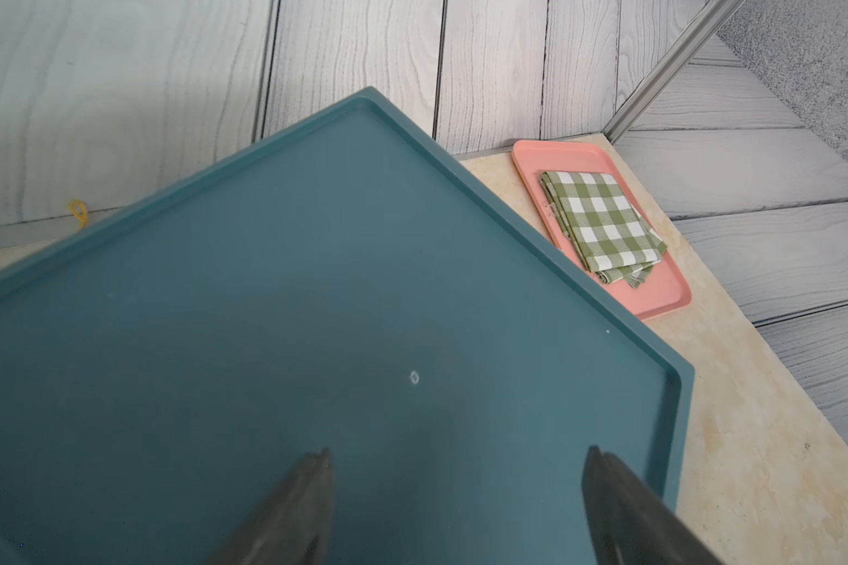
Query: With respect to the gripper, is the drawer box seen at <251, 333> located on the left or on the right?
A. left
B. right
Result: A
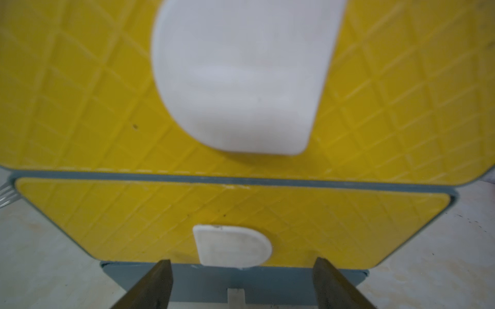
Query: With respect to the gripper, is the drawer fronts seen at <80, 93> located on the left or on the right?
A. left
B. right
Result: A
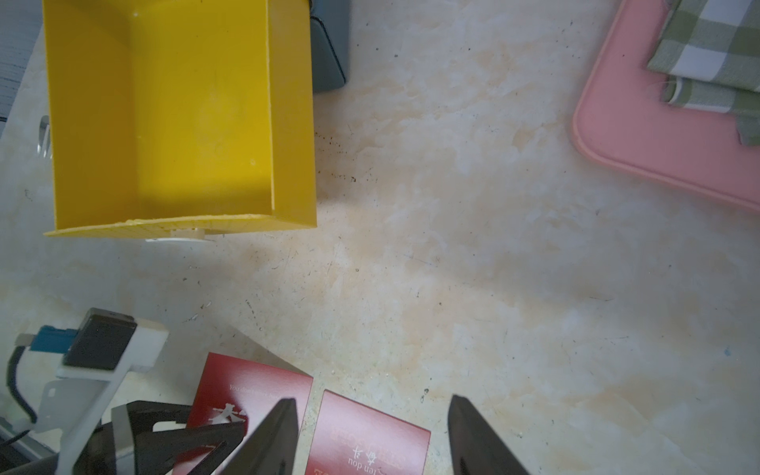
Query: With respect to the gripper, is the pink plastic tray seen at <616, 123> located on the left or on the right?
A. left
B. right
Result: B
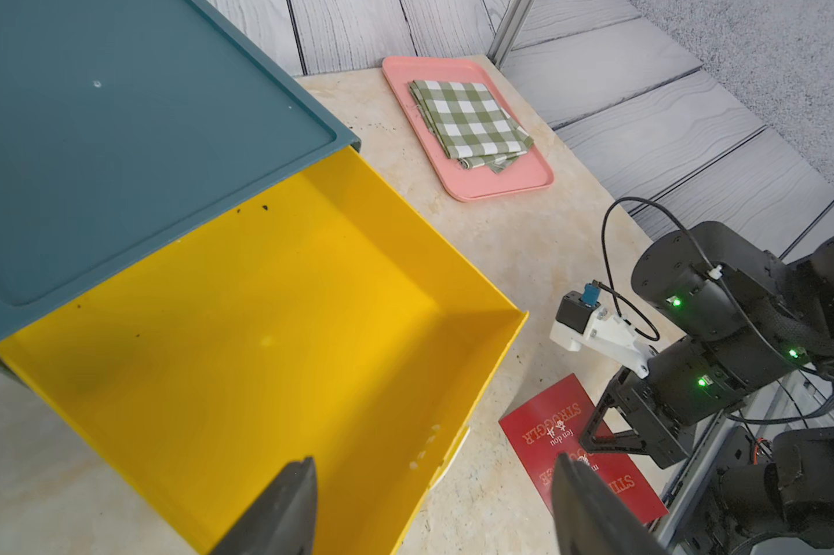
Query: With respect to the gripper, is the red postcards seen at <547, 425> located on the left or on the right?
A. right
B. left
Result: A
